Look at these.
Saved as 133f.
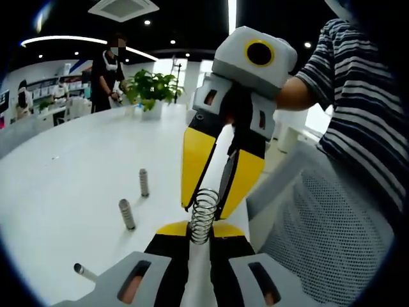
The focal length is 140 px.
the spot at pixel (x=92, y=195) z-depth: 190 mm
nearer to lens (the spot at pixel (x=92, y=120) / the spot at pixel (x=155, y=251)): the spot at pixel (x=155, y=251)
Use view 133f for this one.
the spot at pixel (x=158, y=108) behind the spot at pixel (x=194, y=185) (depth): 687 mm
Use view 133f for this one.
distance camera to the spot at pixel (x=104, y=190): 214 mm
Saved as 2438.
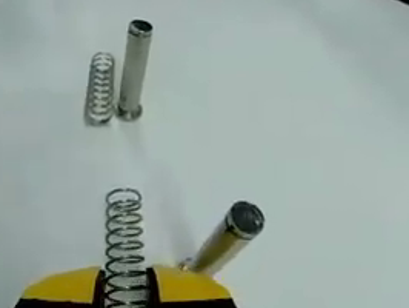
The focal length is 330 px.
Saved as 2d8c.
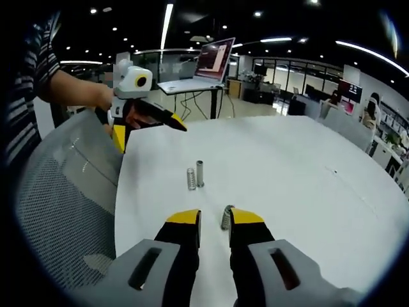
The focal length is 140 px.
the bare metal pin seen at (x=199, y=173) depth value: 249 mm
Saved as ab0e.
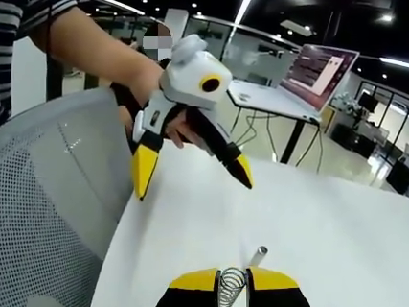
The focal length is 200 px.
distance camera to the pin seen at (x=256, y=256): 196 mm
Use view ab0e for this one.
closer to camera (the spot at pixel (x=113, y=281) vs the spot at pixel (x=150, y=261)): the spot at pixel (x=113, y=281)
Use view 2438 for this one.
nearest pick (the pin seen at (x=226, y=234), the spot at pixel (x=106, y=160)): the pin seen at (x=226, y=234)
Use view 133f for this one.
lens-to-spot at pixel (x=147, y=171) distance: 302 mm
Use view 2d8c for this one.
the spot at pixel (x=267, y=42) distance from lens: 3461 mm
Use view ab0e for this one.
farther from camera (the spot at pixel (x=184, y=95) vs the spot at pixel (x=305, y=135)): the spot at pixel (x=305, y=135)
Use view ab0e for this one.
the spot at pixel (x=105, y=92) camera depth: 291 mm
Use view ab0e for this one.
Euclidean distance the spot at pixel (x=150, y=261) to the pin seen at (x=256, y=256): 129 mm
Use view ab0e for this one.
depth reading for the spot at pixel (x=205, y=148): 300 mm
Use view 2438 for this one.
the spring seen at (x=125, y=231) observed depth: 138 mm
